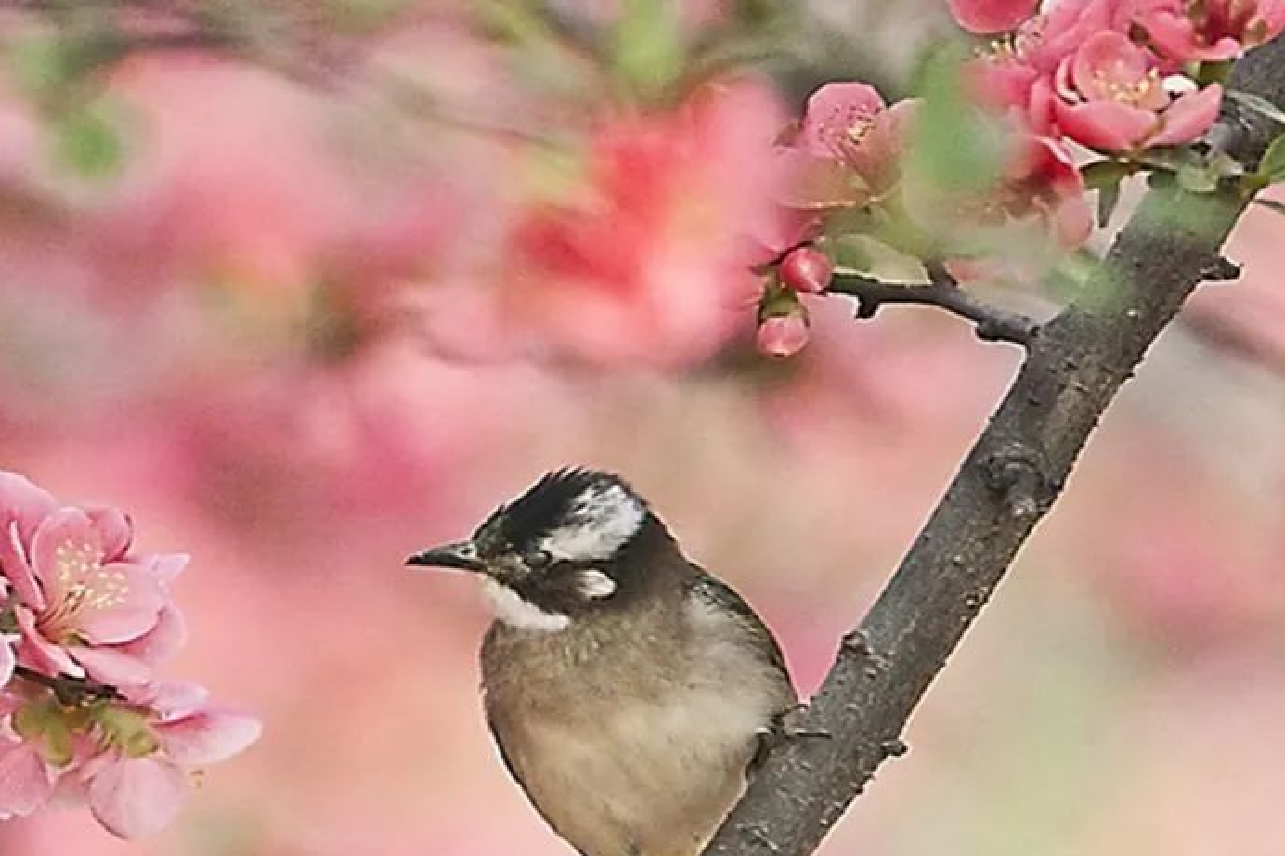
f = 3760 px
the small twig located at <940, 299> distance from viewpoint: 68.4 cm
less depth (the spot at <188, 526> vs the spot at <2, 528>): The spot at <2, 528>
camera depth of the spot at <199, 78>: 87.9 cm
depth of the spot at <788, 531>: 94.1 cm
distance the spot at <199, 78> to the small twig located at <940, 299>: 25.2 cm
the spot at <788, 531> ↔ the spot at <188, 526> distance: 15.3 cm
